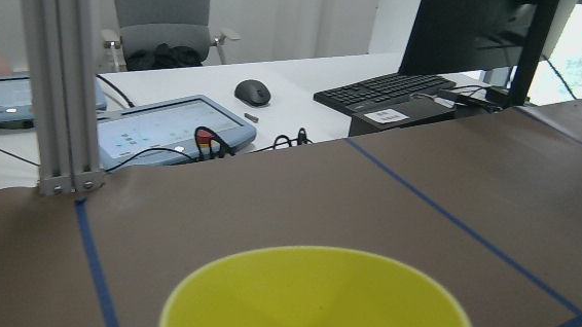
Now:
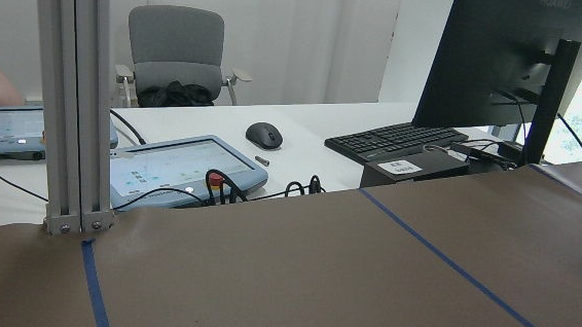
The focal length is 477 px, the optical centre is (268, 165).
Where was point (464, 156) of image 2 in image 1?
[451, 103]
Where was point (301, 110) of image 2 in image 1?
[290, 66]
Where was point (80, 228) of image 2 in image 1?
[72, 189]
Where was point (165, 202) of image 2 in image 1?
[155, 161]
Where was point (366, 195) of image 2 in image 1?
[352, 144]
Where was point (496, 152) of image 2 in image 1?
[483, 98]
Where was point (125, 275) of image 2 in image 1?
[118, 229]
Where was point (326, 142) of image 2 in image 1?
[315, 96]
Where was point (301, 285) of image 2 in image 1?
[288, 231]
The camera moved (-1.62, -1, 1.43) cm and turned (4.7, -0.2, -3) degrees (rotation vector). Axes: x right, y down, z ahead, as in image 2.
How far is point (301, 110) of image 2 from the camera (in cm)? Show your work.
In image 1: (290, 66)
Lens distortion: small
With the camera's turn undone = (290, 66) rotated by (-4.7, 0.2, 3) degrees = (295, 107)
Parallax in x = 295 - 301 = -6 px, too small to triangulate
Depth ≈ 137.1 cm
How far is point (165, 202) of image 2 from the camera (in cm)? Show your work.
In image 1: (155, 161)
Lens distortion: small
With the camera's turn undone = (155, 161) rotated by (-4.7, 0.2, 3) degrees = (156, 194)
Parallax in x = 156 - 165 = -9 px, too small to triangulate
Depth ≈ 74.3 cm
